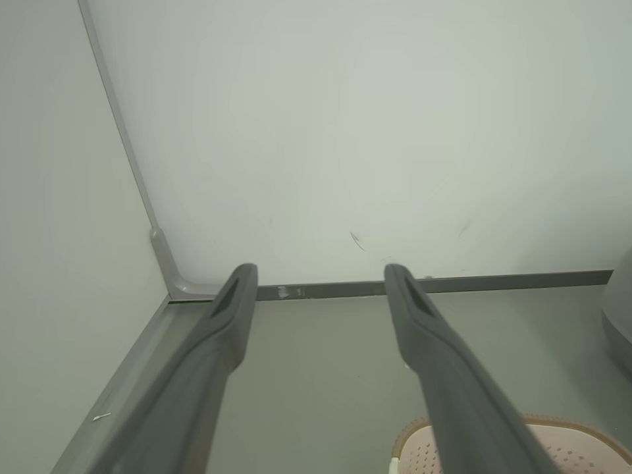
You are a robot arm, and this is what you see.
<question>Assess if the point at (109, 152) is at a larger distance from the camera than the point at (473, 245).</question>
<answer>No</answer>
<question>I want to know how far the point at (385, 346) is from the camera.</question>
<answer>About 732 mm</answer>
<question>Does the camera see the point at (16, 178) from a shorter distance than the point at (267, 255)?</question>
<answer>Yes</answer>
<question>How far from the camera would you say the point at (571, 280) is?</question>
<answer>About 860 mm</answer>
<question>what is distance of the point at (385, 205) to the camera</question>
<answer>About 776 mm</answer>
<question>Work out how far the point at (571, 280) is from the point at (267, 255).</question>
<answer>About 855 mm</answer>
